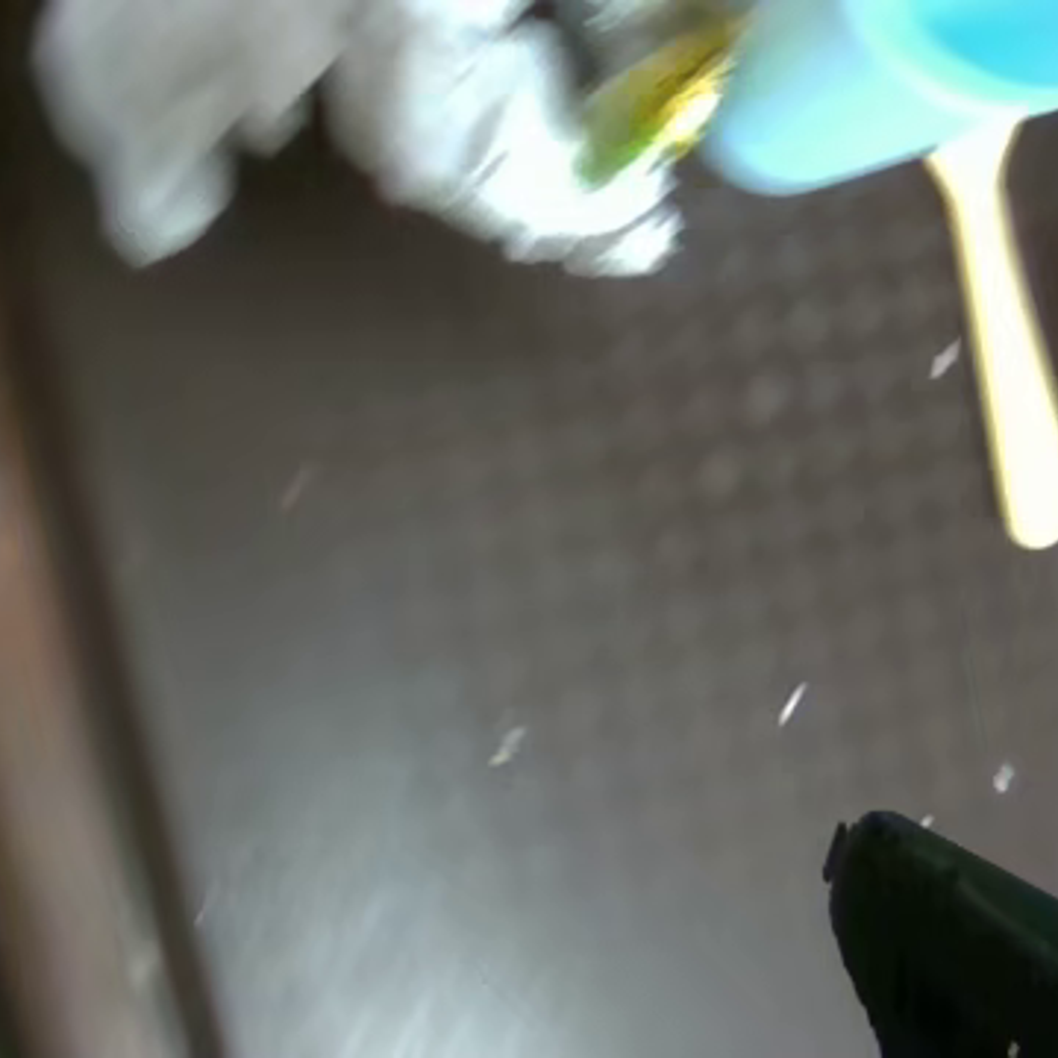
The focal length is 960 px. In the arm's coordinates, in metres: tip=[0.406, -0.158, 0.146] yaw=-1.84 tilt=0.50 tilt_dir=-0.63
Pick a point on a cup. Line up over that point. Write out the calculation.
Cup: at (874, 77)
Where the gripper would land: (282, 667)
Gap right in the image ≈ 0.107 m
Gap up in the image ≈ 0.124 m
Image right, in the arm's axes = (cos(yaw), sin(yaw)) = (cos(-1.84), sin(-1.84)) = (-0.266, -0.964)
Image up, in the arm's axes = (-sin(yaw), cos(yaw)) = (0.964, -0.266)
Move = gap right · image right + gap up · image up = 0.107 · (-0.266, -0.964) + 0.124 · (0.964, -0.266) = (0.091, -0.136) m
Goal = tip + move = (0.406, -0.158) + (0.091, -0.136) = (0.497, -0.294) m
Distance to move = √(0.091² + (-0.136)²) = 0.164 m
Lined up before the move (within 0.02 m)? 0.164 ≥ 0.02, so no
